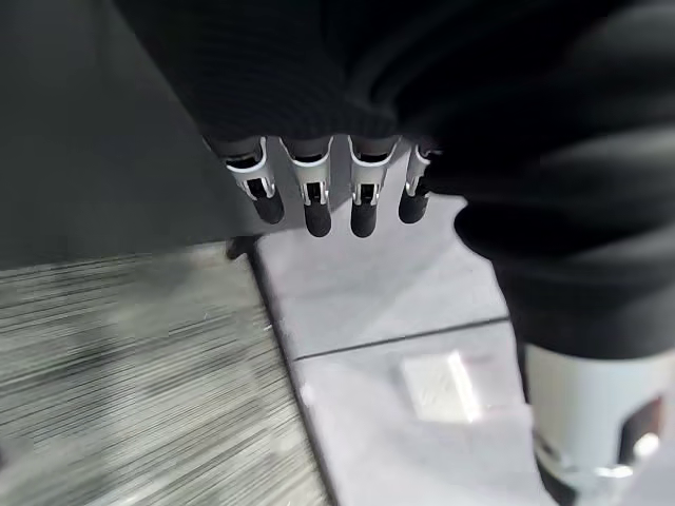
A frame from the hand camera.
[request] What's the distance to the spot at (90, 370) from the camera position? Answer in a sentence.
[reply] From the viewpoint of this photo, the spot at (90, 370) is 46.6 centimetres away.
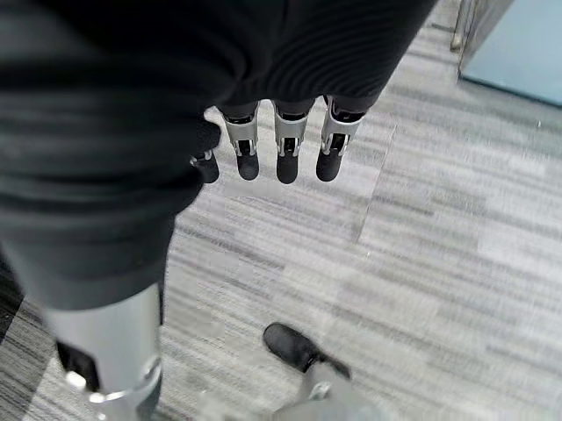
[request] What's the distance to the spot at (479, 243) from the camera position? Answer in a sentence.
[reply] From the viewpoint of this photo, the spot at (479, 243) is 57.2 centimetres away.
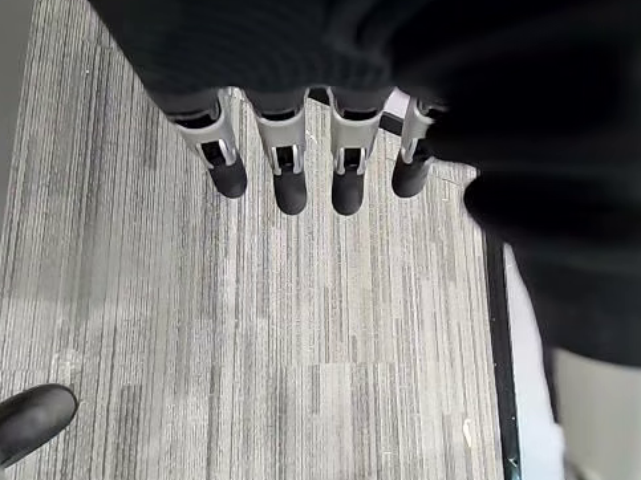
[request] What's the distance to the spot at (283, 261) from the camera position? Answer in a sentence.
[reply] From the viewpoint of this photo, the spot at (283, 261) is 74.0 centimetres away.
